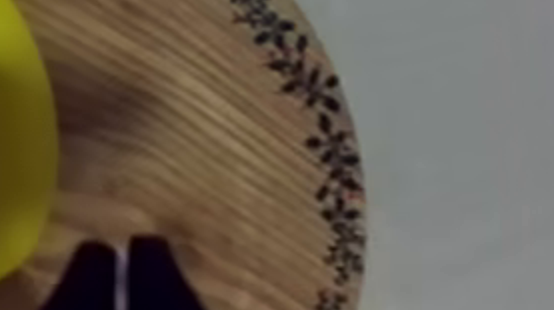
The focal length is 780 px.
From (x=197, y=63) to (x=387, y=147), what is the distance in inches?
4.29

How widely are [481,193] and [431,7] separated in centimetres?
10.2

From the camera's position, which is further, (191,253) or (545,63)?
(545,63)

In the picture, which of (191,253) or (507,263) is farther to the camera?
(507,263)

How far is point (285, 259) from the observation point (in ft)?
1.07

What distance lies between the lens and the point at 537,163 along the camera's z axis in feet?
1.40

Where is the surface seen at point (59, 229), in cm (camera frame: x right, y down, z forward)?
(-7.9, 2.8, 27.8)

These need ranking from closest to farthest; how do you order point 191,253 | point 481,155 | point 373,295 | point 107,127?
1. point 107,127
2. point 191,253
3. point 373,295
4. point 481,155

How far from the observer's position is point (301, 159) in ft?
1.07

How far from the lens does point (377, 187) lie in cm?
36.2

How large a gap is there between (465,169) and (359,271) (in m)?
0.09

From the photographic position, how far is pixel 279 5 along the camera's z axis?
1.029 feet

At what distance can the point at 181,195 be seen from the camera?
30.3 centimetres

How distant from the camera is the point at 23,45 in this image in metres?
0.23

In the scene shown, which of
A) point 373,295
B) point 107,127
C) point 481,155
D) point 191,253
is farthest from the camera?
point 481,155

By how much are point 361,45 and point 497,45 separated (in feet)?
0.31

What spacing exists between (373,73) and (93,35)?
13.6cm

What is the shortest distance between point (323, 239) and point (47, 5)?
0.15m

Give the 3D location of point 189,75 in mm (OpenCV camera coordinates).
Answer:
(-34, -31, 299)

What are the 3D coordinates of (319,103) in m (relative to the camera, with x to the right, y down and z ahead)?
(0.018, -0.022, 0.328)

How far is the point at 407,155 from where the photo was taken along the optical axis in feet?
1.21

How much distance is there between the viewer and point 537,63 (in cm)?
42.2
